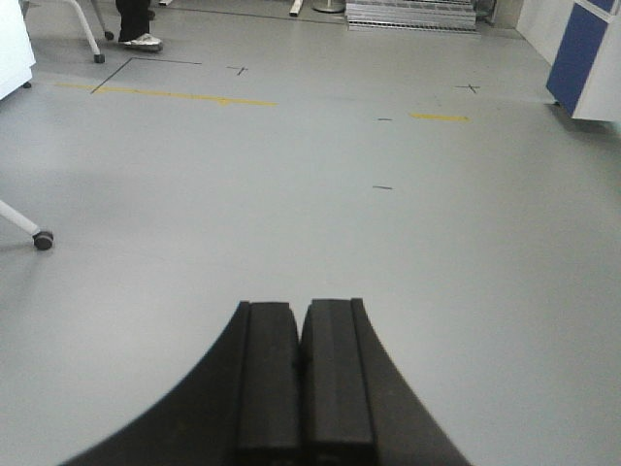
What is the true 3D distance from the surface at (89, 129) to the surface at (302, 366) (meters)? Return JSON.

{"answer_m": 2.22}

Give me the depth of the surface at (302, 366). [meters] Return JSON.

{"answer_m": 0.11}

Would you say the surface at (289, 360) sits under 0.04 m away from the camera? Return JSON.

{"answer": false}

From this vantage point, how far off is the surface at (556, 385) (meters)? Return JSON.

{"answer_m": 1.15}

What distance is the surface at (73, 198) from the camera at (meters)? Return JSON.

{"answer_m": 1.68}

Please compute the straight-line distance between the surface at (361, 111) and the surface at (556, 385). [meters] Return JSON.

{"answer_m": 1.59}

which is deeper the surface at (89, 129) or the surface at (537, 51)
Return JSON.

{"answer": "surface at (537, 51)"}

